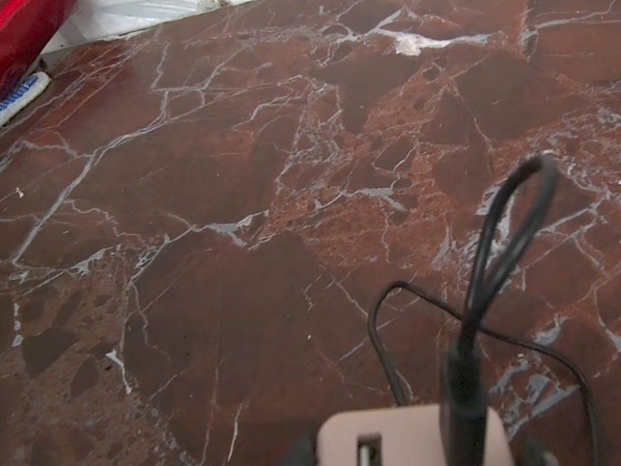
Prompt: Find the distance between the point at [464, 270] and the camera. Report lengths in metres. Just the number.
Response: 0.194

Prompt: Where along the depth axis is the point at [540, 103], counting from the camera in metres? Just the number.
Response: 0.223

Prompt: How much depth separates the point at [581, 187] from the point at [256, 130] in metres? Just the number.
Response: 0.104

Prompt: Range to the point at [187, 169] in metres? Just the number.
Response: 0.297

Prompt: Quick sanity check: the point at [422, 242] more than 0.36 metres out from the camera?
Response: no

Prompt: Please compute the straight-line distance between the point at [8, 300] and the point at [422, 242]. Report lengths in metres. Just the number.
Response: 0.236

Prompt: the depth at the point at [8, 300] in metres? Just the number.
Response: 0.292

